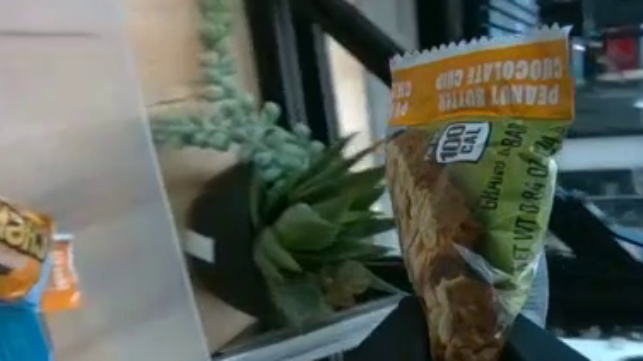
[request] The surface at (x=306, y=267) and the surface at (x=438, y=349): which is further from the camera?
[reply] the surface at (x=306, y=267)
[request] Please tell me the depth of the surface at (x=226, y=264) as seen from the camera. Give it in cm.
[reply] 28.8 centimeters
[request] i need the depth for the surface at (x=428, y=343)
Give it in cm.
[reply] 8.4 centimeters
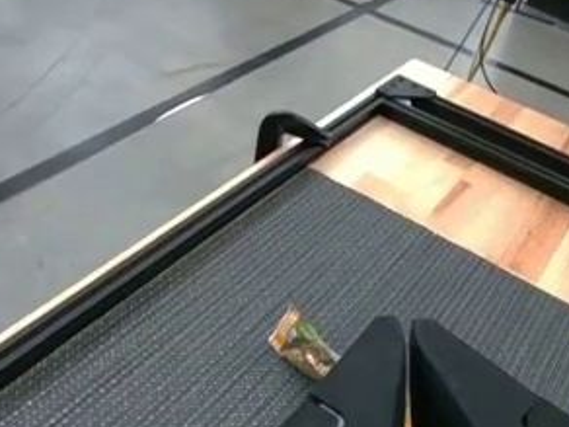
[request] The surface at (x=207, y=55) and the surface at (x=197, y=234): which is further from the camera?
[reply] the surface at (x=207, y=55)
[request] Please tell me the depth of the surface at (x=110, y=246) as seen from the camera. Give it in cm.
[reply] 177.3 centimeters
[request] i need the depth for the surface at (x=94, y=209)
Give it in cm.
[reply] 188.3 centimeters
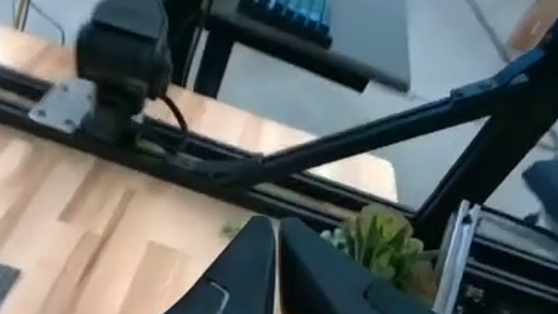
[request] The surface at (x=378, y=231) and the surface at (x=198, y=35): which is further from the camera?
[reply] the surface at (x=198, y=35)
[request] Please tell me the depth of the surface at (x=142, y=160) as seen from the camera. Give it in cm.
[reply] 49.9 centimeters
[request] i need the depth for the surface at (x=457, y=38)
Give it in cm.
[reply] 359.7 centimeters
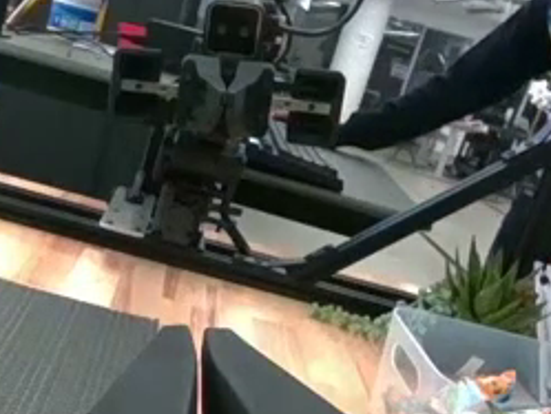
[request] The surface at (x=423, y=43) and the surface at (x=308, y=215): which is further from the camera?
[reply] the surface at (x=423, y=43)
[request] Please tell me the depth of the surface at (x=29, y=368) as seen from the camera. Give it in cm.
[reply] 39.8 centimeters
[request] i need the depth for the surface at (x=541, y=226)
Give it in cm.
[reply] 77.5 centimeters
